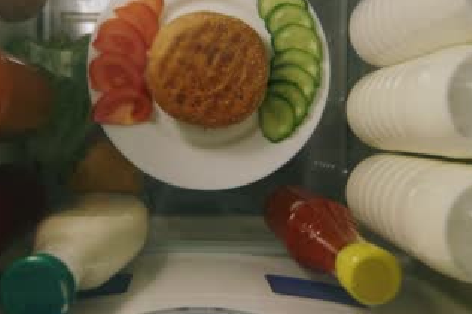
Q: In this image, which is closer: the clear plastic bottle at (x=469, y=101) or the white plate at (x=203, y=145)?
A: It's the clear plastic bottle.
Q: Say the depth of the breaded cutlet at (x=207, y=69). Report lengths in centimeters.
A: It's roughly 44.4 centimeters from the lens.
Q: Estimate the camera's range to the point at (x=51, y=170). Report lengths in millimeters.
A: Roughly 540 millimeters from the viewpoint.
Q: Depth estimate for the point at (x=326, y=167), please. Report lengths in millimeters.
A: Around 591 millimeters.
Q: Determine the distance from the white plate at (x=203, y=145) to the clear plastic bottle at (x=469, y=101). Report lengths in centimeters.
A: About 20.7 centimeters, straight-line.
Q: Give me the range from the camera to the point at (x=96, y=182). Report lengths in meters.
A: It's 0.522 meters away.
